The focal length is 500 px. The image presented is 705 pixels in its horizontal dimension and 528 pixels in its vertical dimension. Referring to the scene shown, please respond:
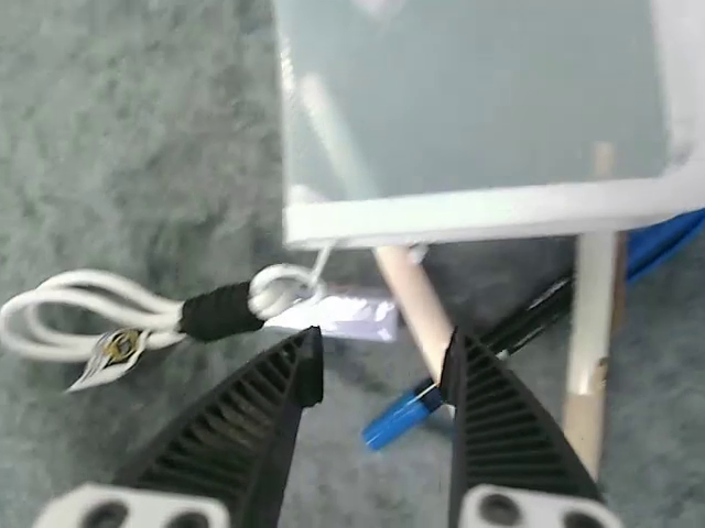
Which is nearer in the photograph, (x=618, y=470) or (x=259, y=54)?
(x=618, y=470)

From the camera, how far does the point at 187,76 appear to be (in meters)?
0.203

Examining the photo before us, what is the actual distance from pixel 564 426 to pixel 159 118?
0.633ft

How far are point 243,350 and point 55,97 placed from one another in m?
0.142

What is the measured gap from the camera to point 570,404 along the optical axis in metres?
0.161

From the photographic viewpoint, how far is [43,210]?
0.221 m

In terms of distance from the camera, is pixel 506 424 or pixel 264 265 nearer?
pixel 506 424

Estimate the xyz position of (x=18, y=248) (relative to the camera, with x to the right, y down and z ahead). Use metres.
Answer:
(-0.156, -0.007, 0.224)

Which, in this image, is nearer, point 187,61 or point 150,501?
point 150,501

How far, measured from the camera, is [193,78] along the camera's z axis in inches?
7.98

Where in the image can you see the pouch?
(474,110)

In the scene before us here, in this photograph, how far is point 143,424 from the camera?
0.678ft

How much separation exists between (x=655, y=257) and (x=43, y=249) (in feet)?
0.802

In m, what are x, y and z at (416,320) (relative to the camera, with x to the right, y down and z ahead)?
(0.018, 0.019, 0.169)

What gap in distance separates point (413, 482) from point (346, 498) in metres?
0.027

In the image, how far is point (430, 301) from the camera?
0.169 metres

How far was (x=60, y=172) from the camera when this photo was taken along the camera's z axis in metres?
0.219

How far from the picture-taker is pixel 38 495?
8.59 inches
